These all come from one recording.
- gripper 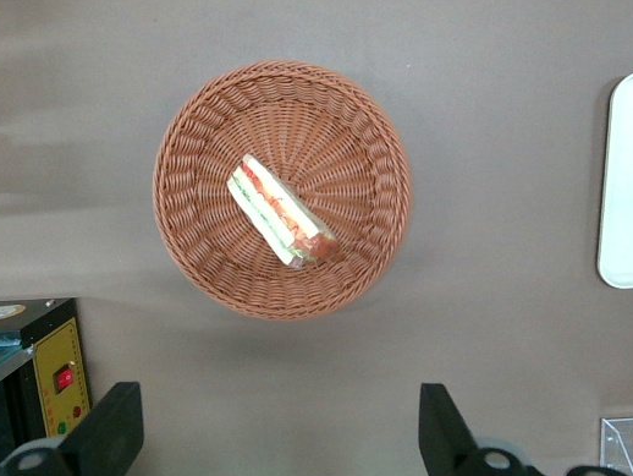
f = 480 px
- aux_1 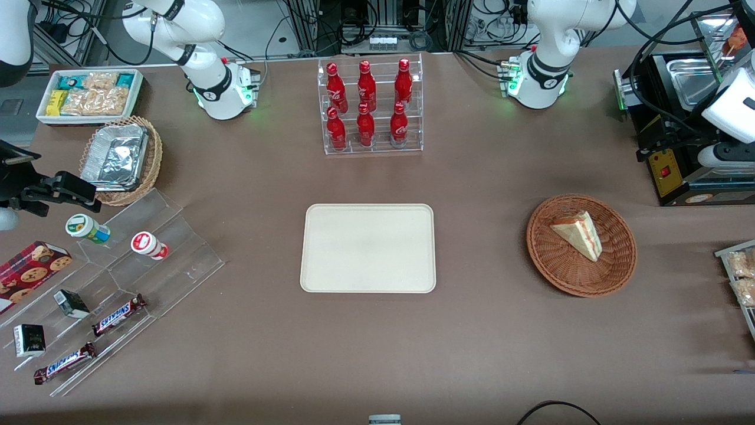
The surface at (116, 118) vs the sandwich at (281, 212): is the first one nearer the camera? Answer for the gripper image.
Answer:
No
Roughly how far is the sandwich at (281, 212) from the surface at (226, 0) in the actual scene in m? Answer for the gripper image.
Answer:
0.265
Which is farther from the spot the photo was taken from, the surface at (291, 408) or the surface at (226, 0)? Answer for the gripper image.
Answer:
surface at (291, 408)
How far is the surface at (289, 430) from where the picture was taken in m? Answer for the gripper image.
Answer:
0.650
